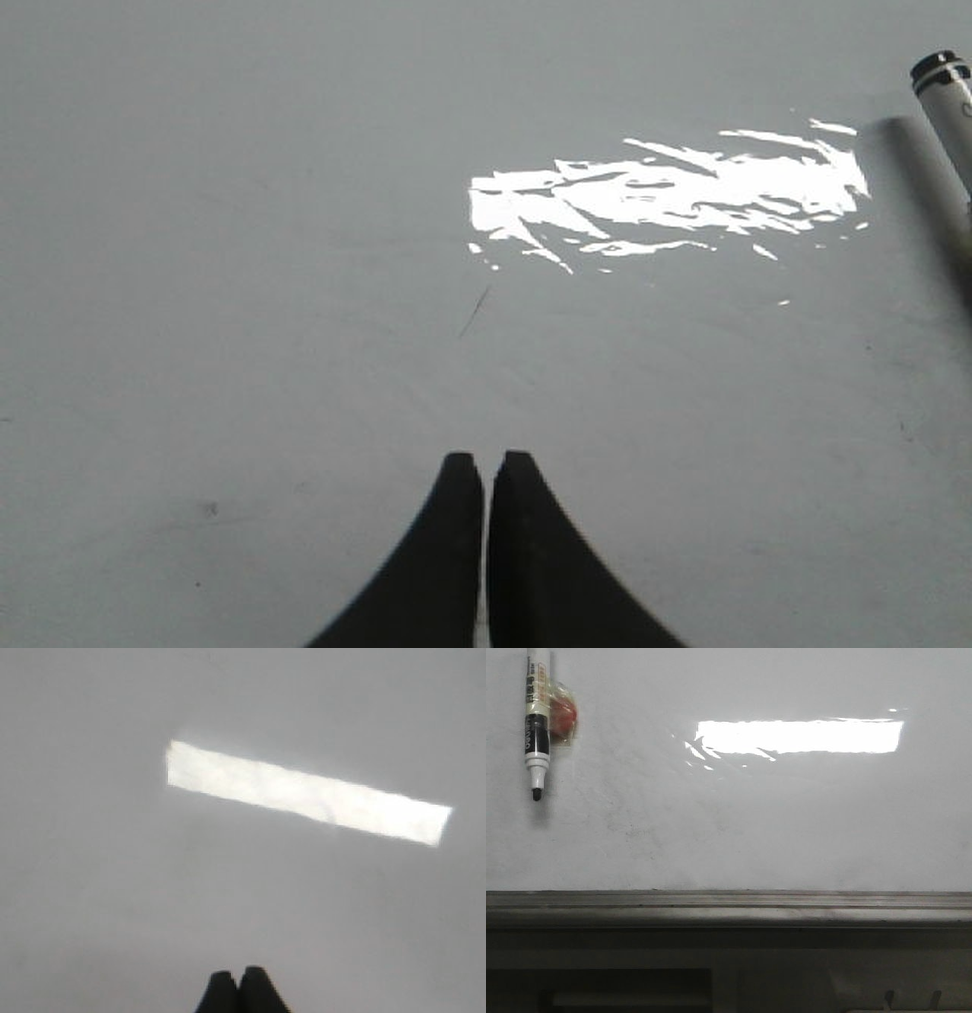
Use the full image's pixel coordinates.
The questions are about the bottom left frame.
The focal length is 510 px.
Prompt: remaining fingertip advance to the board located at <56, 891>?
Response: 9.0 centimeters more.

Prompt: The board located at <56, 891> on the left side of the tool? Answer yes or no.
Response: yes

